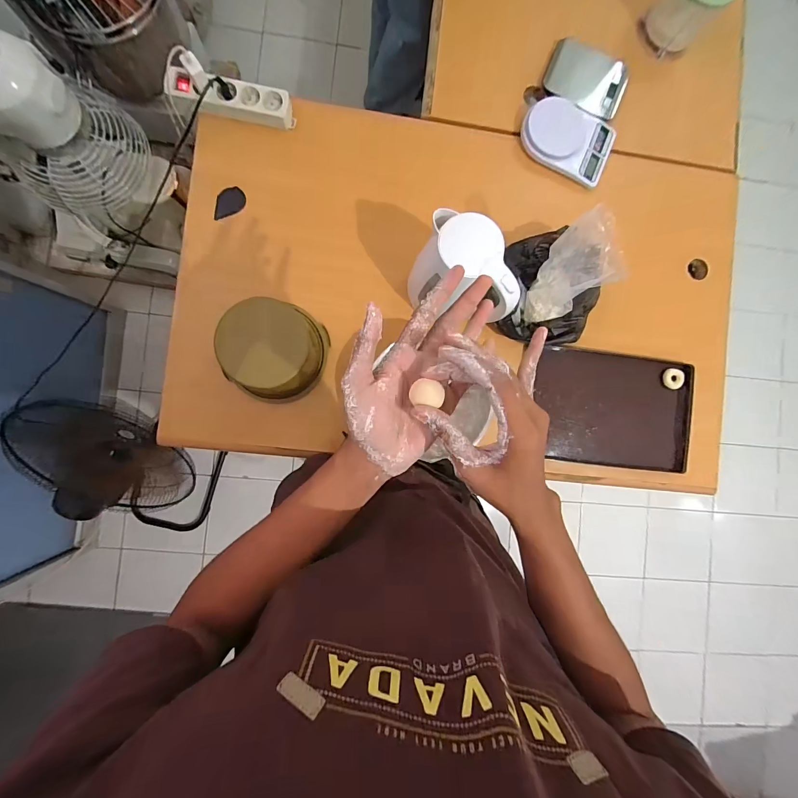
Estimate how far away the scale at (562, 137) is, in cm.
78.6
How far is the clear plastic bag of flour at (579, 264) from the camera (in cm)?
67.3
